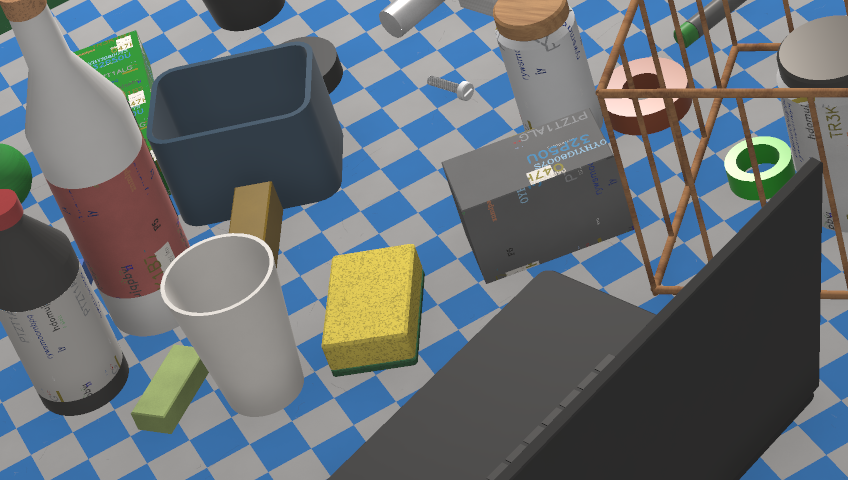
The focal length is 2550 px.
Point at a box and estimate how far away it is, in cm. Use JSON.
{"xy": [538, 195], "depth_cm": 181.8}
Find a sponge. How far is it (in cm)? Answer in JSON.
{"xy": [373, 310], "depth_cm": 182.0}
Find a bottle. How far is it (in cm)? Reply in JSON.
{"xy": [98, 173], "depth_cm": 181.0}
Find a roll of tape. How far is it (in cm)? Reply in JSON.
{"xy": [765, 154], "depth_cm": 186.9}
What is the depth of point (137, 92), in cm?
208.5
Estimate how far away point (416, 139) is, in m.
2.004
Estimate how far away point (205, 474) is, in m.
1.788
